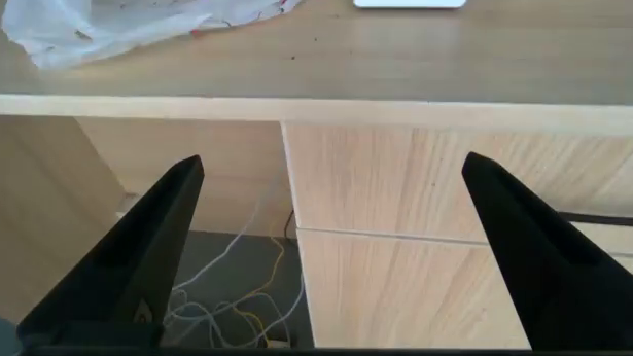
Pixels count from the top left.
Of the spot at pixel <183, 330> and the spot at pixel <476, 52>, which has the smaller depth?
1) the spot at pixel <183, 330>
2) the spot at pixel <476, 52>
-> 2) the spot at pixel <476, 52>
Of the spot at pixel <300, 146> and the spot at pixel <60, 315>, which sits deeper in the scene?
1) the spot at pixel <60, 315>
2) the spot at pixel <300, 146>
-> 2) the spot at pixel <300, 146>
Estimate the real-world distance between the spot at pixel <183, 330> and the spot at pixel <300, 146>.
1) 100.9 centimeters
2) 57.0 centimeters
-> 1) 100.9 centimeters
What's the distance from my viewpoint to the spot at pixel <293, 164>?
1) 11.9 centimeters
2) 26.0 centimeters
-> 2) 26.0 centimeters
What's the depth to the spot at pixel <269, 258>?
1) 115.4 centimeters
2) 64.7 centimeters
3) 36.3 centimeters
4) 20.4 centimeters
-> 1) 115.4 centimeters
Tell me the distance from the viewpoint to the spot at pixel <31, 276>.
1) 41.4 centimeters
2) 85.7 centimeters
-> 2) 85.7 centimeters
